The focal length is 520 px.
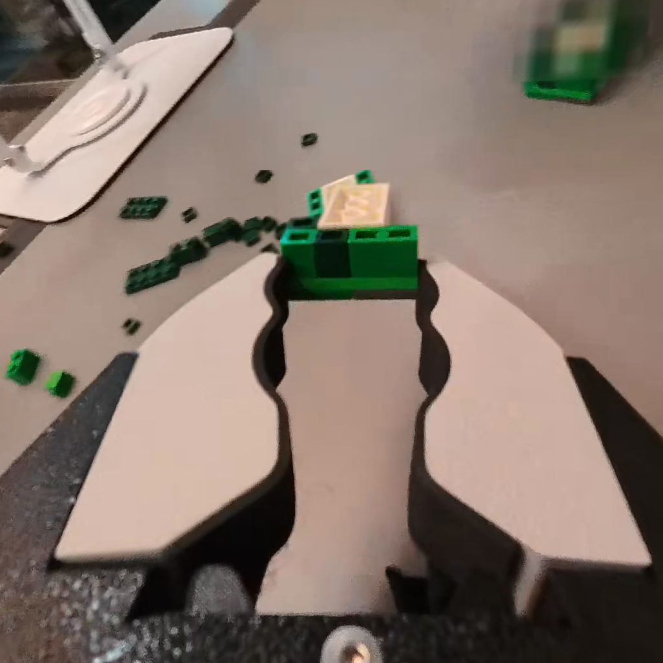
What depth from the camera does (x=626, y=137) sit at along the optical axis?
202 millimetres

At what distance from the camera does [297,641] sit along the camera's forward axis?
5.3 cm

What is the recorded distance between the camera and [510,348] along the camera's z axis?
95mm

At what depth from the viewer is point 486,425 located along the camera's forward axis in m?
0.08

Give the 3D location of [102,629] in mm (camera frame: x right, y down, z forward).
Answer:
(-24, 31, 58)

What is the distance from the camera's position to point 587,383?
87mm

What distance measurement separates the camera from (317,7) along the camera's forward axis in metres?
0.39

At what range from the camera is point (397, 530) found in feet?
0.52

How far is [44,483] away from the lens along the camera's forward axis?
0.240 feet

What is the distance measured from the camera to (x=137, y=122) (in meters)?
0.40
